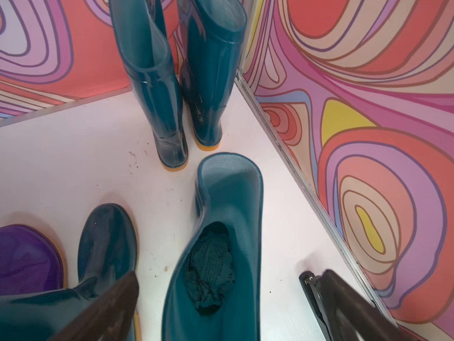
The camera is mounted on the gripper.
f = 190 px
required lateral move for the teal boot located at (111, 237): Left.
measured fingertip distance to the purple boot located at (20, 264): 35.8 centimetres.
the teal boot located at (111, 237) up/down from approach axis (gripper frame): 12.5 centimetres down.
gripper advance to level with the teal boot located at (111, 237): 15.6 centimetres.
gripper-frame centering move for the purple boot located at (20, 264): 30.2 centimetres left; 14.5 centimetres down.
